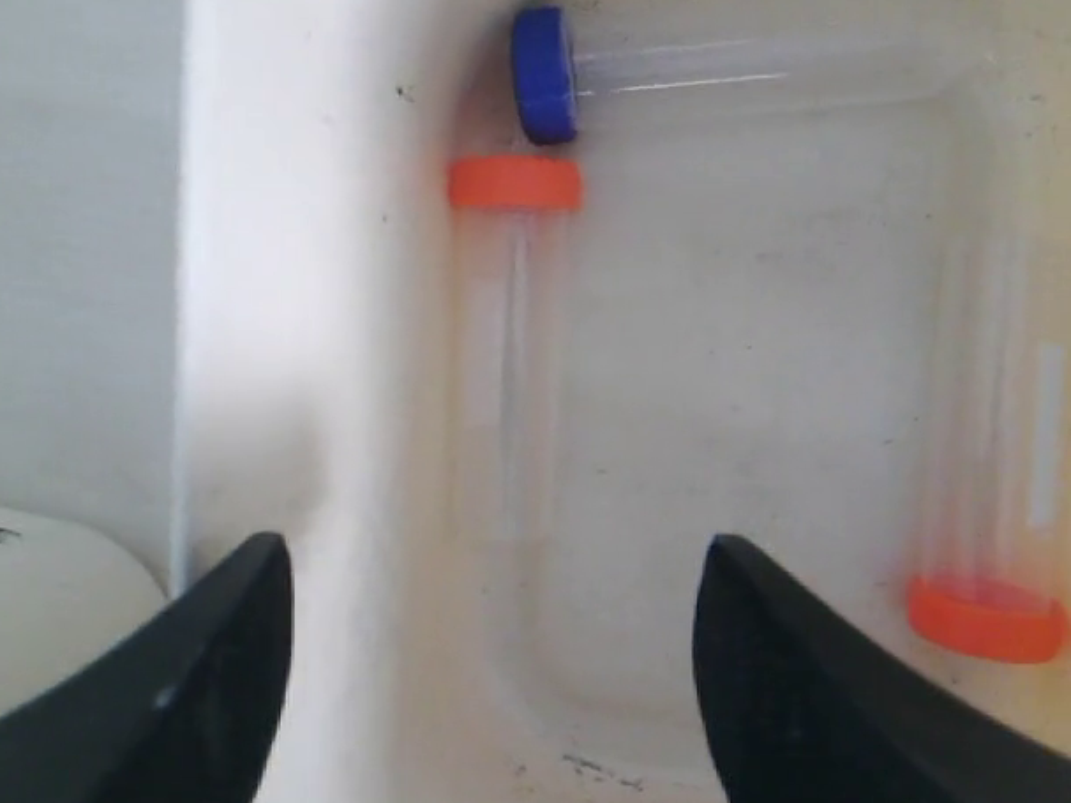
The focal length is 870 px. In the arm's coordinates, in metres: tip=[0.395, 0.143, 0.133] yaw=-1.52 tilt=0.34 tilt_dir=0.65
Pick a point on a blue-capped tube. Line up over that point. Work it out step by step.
Blue-capped tube: pixel (701, 64)
Spot straight below the gripper: (584, 446)
Gap right in the image ≈ 0.028 m
Gap up in the image ≈ 0.106 m
Image right, in the arm's axes = (cos(yaw), sin(yaw)) = (cos(-1.52), sin(-1.52)) = (0.051, -0.999)
Image up, in the arm's axes = (-sin(yaw), cos(yaw)) = (0.999, 0.051)
Move = gap right × image right + gap up × image up = 0.028 × (0.051, -0.999) + 0.106 × (0.999, 0.051) = (0.107, -0.023) m
Goal = tip + move = (0.395, 0.143) + (0.107, -0.023) = (0.502, 0.120) m
Length of the move = √(0.107² + (-0.023)²) = 0.109 m
Lined up before moving (within 0.02 m)? 0.109 ≥ 0.02, so no
